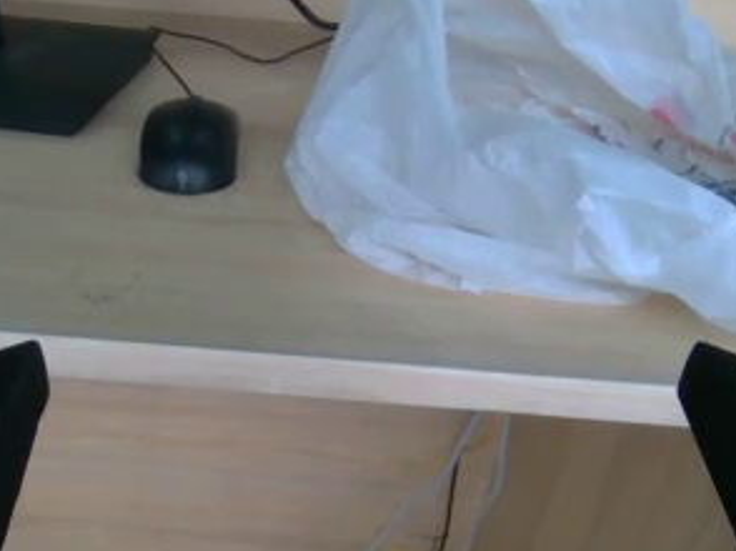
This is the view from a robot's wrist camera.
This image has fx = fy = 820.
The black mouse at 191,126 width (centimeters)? Around 4.8 cm across.
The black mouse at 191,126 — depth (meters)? About 0.417 m.
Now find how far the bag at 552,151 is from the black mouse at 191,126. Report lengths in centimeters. Just about 19.4 cm.
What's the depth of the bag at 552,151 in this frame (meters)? 0.304 m from the camera.
